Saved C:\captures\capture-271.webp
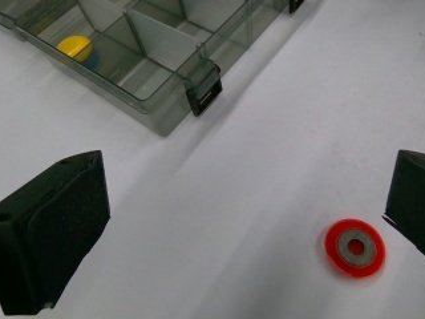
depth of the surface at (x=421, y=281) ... 13.6 centimeters.
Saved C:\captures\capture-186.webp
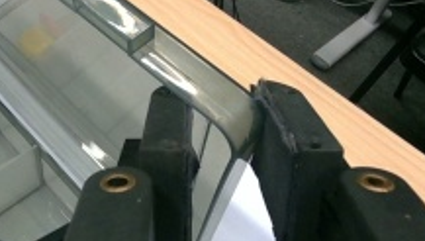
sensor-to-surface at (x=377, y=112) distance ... 136.0 centimeters.
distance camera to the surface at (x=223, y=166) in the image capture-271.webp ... 17.8 centimeters.
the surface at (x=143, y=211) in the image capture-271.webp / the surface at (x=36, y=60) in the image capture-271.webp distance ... 17.1 centimeters.
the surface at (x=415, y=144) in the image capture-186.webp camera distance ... 131.7 centimeters.
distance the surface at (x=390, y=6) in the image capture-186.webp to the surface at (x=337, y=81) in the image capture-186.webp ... 56.6 centimeters.
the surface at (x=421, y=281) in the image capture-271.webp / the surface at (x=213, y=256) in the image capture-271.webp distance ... 10.5 centimeters.
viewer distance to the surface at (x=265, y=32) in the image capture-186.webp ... 146.8 centimeters.
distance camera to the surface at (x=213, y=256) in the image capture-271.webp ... 15.6 centimeters.
